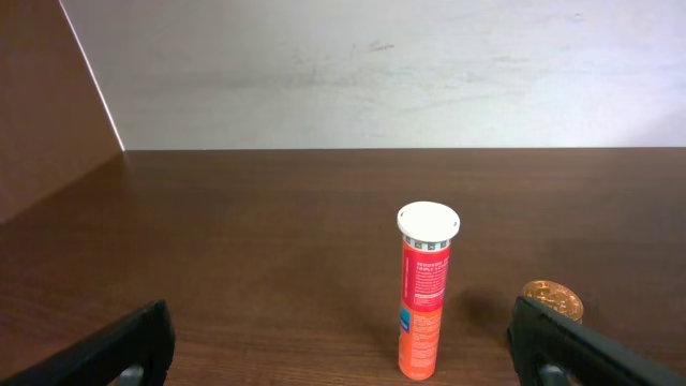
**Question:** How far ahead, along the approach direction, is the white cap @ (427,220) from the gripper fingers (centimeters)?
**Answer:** 9.2 cm

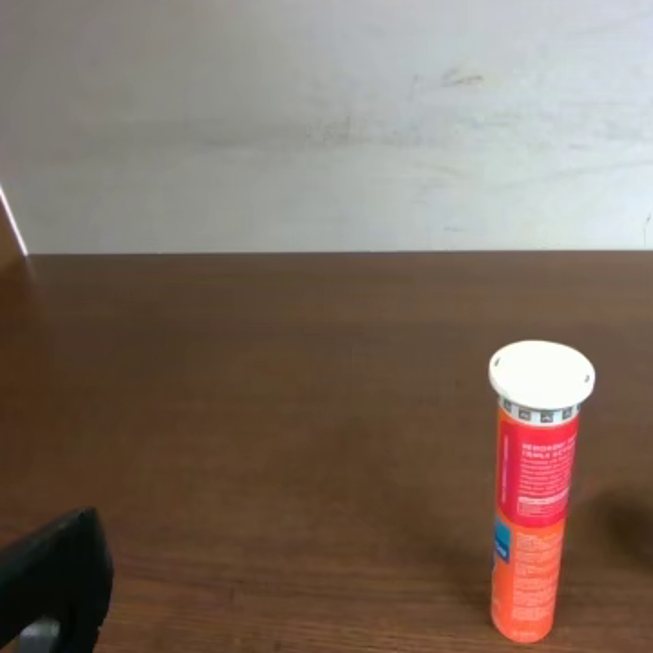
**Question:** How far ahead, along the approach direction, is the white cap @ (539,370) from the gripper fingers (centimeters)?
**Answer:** 9.3 cm

